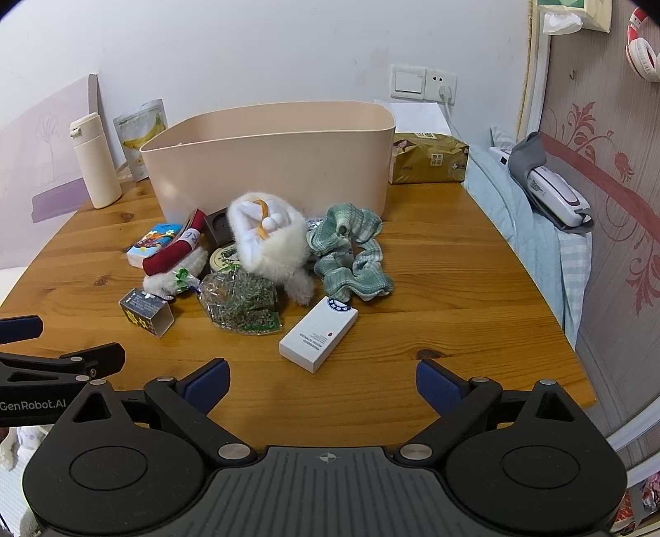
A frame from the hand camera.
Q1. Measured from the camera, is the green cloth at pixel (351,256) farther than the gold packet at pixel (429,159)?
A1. No.

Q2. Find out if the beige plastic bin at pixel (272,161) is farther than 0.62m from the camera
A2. No.

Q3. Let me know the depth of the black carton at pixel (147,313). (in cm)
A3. 22.8cm.

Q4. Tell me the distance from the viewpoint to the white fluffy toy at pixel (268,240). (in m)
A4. 0.237m.

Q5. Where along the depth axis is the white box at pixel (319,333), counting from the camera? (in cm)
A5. 22.3cm.

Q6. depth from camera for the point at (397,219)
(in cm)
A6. 36.5cm.

